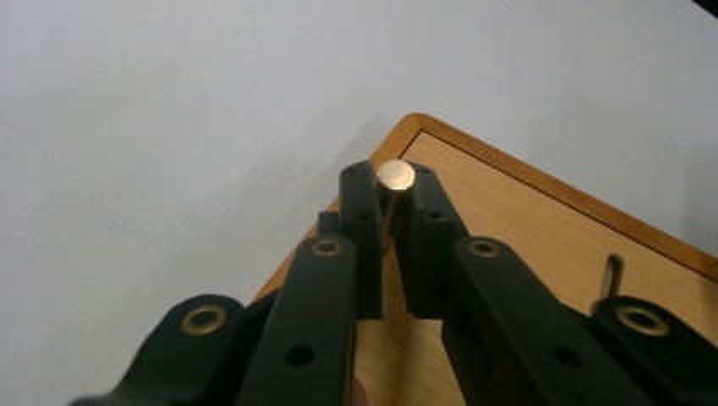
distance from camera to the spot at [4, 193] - 10.9 cm
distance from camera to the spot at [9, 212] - 10.7 cm
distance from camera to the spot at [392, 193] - 9.1 cm
